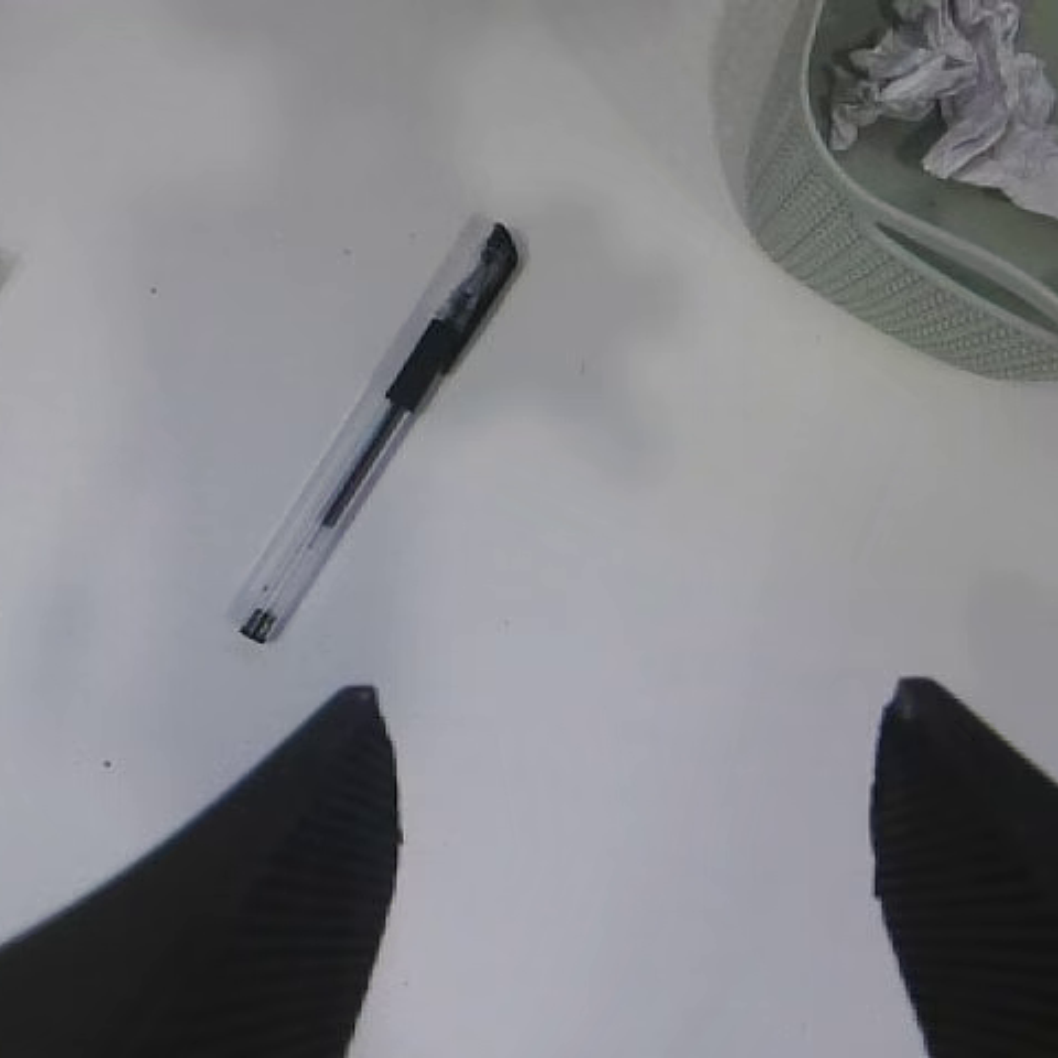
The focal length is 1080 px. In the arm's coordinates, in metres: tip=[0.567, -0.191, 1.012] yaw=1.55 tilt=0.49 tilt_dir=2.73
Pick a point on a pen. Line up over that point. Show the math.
Pen: pixel (375, 428)
Spot straight below the gripper: (475, 586)
Gap right in the image ≈ -0.030 m
Gap up in the image ≈ 0.050 m
Image right, in the arm's axes = (cos(yaw), sin(yaw)) = (cos(1.55), sin(1.55)) = (0.021, 1.000)
Image up, in the arm's axes = (-sin(yaw), cos(yaw)) = (-1.000, 0.021)
Move = gap right × image right + gap up × image up = -0.030 × (0.021, 1.000) + 0.050 × (-1.000, 0.021) = (-0.051, -0.029) m
Target = tip + move = (0.567, -0.191) + (-0.051, -0.029) = (0.516, -0.220) m
Length of the move = √((-0.051)² + (-0.029)²) = 0.059 m
Lined up before the move (within 0.02 m)? 0.059 ≥ 0.02, so no
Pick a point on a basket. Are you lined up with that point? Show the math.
Basket: pixel (970, 307)
Spot straight below the gripper: (475, 586)
Gap right in the image ≈ 0.136 m
Gap up in the image ≈ 0.081 m
Image right, in the arm's axes = (cos(yaw), sin(yaw)) = (cos(1.55), sin(1.55)) = (0.021, 1.000)
Image up, in the arm's axes = (-sin(yaw), cos(yaw)) = (-1.000, 0.021)
Move = gap right × image right + gap up × image up = 0.136 × (0.021, 1.000) + 0.081 × (-1.000, 0.021) = (-0.078, 0.138) m
Target = tip + move = (0.567, -0.191) + (-0.078, 0.138) = (0.489, -0.053) m
Length of the move = √((-0.078)² + 0.138²) = 0.159 m
Lined up (within 0.02 m)? 0.159 ≥ 0.02, so no
